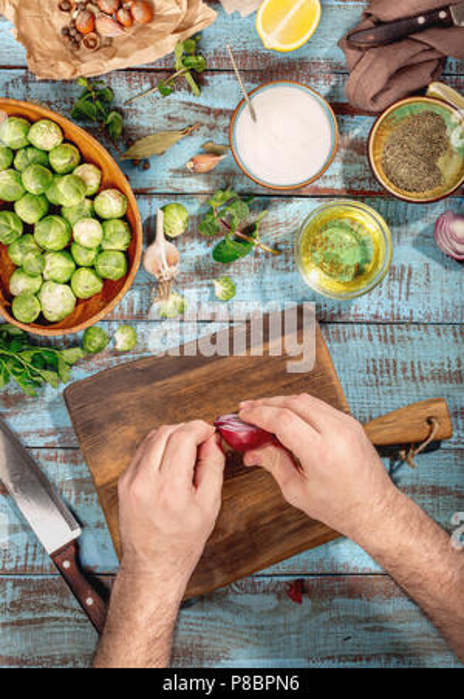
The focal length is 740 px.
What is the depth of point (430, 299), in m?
0.777
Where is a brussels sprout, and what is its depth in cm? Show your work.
Pixel: (56, 302)
Edge pixels: (50, 282), (62, 319)
Size in the image = √((62 − 50)² + (319 − 282)²) = 39 px
Real size ≈ 3.8 cm
Distance = focal length × real size / size in the image = 740 × 3.8 / 39 = 72.1 cm
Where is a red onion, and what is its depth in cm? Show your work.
Pixel: (243, 433)
Edge pixels: (215, 424), (277, 443)
Size in the image = √((277 − 215)² + (443 − 424)²) = 65 px
Real size ≈ 6.0 cm
Distance = focal length × real size / size in the image = 740 × 6.0 / 65 = 68.3 cm
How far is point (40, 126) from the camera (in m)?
0.684
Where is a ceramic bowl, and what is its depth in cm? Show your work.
Pixel: (310, 177)
Edge pixels: (235, 160), (334, 115)
Size in the image = √((334 − 235)² + (160 − 115)²) = 109 px
Real size ≈ 10.7 cm
Distance = focal length × real size / size in the image = 740 × 10.7 / 109 = 72.6 cm
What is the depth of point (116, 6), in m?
0.709
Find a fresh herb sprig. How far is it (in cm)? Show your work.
Pixel: (181, 70)
Edge pixels: (126, 104), (200, 53)
Size in the image = √((200 − 126)² + (104 − 53)²) = 90 px
Real size ≈ 9.0 cm
Distance = focal length × real size / size in the image = 740 × 9.0 / 90 = 74.0 cm
